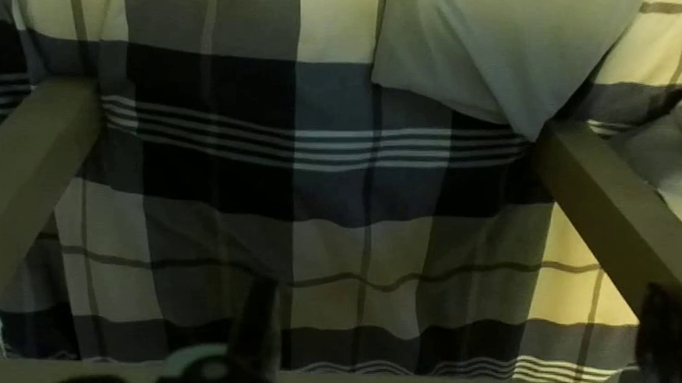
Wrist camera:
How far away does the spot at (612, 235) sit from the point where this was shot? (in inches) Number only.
21.2

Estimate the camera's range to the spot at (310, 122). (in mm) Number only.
613

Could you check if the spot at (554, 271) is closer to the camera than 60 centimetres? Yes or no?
No

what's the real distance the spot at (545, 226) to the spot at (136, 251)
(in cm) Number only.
44.7

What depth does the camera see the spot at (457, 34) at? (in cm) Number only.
57.7

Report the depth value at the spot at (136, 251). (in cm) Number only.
69.5

